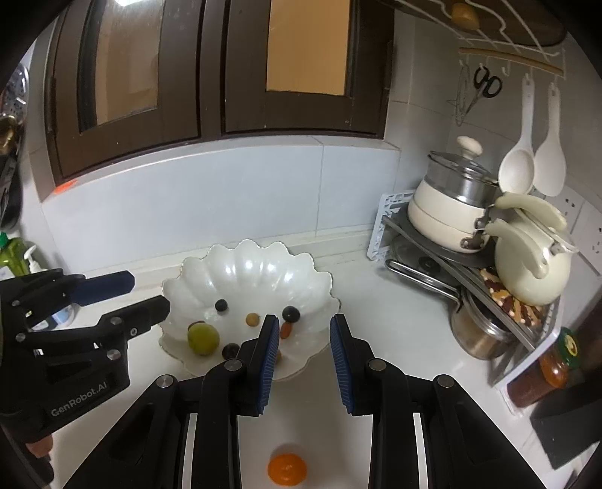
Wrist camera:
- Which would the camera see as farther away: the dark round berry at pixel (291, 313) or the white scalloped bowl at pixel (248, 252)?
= white scalloped bowl
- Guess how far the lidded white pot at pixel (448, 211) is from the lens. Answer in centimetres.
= 31.8
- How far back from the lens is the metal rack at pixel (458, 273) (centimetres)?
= 30.6
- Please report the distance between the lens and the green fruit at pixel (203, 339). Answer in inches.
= 11.3
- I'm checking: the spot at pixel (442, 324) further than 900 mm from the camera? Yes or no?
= no
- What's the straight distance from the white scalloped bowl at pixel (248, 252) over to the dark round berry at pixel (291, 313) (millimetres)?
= 149
